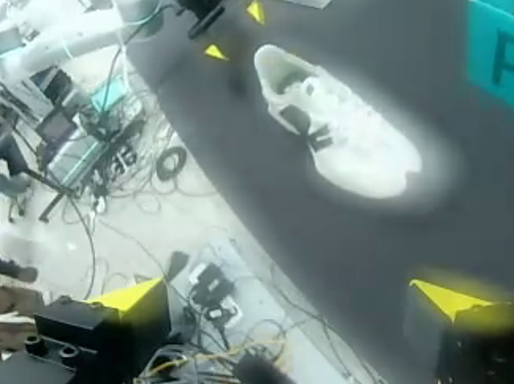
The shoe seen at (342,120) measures 9.6 cm across.
